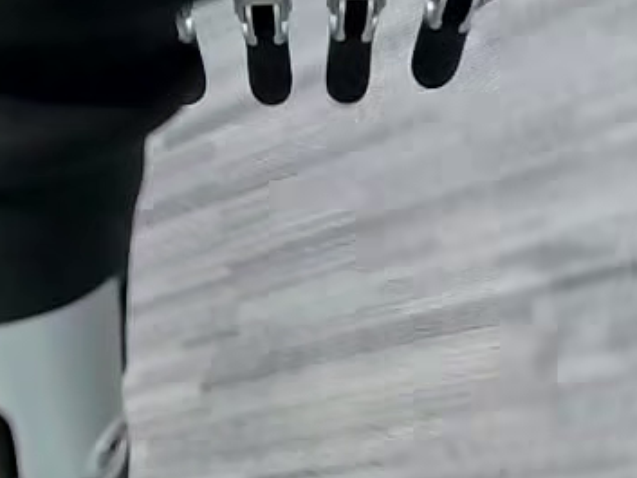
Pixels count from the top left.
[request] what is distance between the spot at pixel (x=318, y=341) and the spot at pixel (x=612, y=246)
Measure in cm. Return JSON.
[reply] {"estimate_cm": 31.0}
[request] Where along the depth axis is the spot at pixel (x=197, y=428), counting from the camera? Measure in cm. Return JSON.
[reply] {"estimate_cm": 70.8}
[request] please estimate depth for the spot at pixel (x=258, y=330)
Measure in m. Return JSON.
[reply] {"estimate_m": 0.699}
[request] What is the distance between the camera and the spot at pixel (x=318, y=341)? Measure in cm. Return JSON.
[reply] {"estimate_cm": 67.0}
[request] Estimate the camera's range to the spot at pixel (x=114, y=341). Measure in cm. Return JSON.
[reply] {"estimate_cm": 8.0}
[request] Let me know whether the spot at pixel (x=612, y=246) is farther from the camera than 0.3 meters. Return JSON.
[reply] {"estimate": true}
